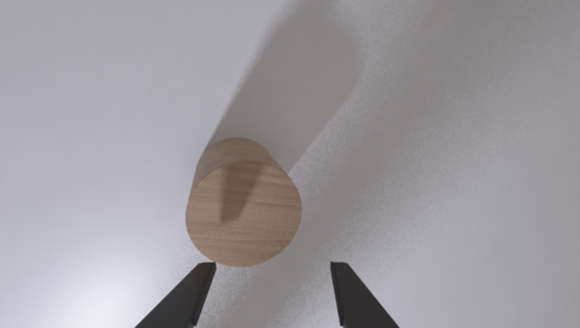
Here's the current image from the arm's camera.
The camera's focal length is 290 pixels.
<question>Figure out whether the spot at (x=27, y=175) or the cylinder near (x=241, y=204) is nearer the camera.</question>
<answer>Closer: the cylinder near (x=241, y=204)</answer>
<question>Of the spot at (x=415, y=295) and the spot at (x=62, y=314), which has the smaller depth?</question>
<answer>The spot at (x=62, y=314) sits closer.</answer>
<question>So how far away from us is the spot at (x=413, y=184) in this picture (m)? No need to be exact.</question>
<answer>Its depth is about 0.26 m.</answer>
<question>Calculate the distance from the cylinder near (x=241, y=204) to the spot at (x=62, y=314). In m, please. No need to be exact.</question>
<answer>I get 0.18 m.</answer>
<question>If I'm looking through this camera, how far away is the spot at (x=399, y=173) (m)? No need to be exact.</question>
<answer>0.25 m.</answer>
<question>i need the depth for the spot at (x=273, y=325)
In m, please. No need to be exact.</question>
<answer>It's 0.26 m away.</answer>
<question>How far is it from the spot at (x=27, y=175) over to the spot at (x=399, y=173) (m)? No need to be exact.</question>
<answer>Around 0.27 m.</answer>
